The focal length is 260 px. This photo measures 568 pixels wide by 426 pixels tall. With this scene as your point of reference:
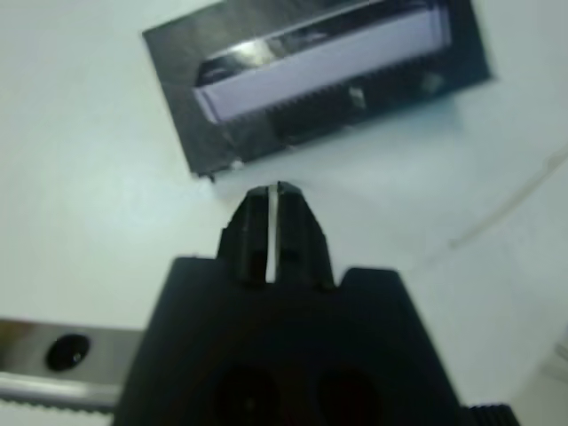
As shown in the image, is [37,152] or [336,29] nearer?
[336,29]

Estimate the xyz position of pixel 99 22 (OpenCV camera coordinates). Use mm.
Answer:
(-78, -88, 117)

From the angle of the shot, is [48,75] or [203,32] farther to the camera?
[48,75]

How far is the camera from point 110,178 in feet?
0.417

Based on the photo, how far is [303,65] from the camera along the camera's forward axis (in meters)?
0.090

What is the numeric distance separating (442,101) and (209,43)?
9.9 cm

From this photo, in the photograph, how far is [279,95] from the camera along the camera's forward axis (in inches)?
3.63

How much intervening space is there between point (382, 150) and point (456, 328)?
0.094 metres

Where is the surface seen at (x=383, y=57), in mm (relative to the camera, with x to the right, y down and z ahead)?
(38, -53, 88)

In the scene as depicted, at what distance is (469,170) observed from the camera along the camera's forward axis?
0.380ft

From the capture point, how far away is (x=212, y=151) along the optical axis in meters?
0.097

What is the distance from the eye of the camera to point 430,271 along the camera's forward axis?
12.3 centimetres

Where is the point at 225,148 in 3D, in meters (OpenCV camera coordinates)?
(-0.017, -0.024, 0.097)

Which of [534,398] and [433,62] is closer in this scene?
[433,62]

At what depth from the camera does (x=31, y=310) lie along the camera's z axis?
0.452ft

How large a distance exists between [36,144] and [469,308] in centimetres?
22.5

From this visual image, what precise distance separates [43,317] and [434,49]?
0.216m

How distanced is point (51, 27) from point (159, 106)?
65mm

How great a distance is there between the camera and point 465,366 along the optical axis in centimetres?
12.8

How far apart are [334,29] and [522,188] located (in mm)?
108

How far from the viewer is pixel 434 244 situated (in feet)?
0.398
